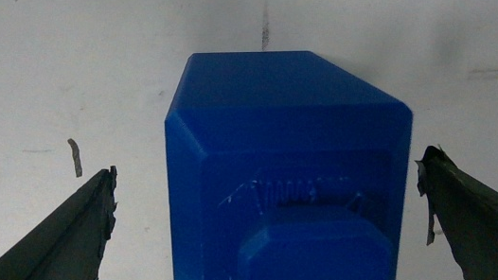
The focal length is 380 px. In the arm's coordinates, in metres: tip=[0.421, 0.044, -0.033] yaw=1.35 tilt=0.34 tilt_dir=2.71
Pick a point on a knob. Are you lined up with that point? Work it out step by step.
Knob: at (317, 253)
Spot straight below the gripper: (252, 171)
Error right in the image ≈ 0.004 m
Error up in the image ≈ 0.005 m, after correcting for the viewing angle (in raw pixels, the point is below the landing spot)
Image right, in the arm's axes = (cos(yaw), sin(yaw)) = (cos(1.35), sin(1.35)) = (0.219, 0.976)
Image up, in the arm's axes = (-sin(yaw), cos(yaw)) = (-0.976, 0.219)
Move = error right * image right + error up * image up = 0.004 * (0.219, 0.976) + 0.005 * (-0.976, 0.219) = (-0.004, 0.005) m
Goal = tip + move = (0.421, 0.044) + (-0.004, 0.005) = (0.417, 0.049) m
Length of the move = sqrt((-0.004)^2 + 0.005^2) = 0.006 m
Lined up (within 0.02 m)? 0.006 < 0.02, so yes
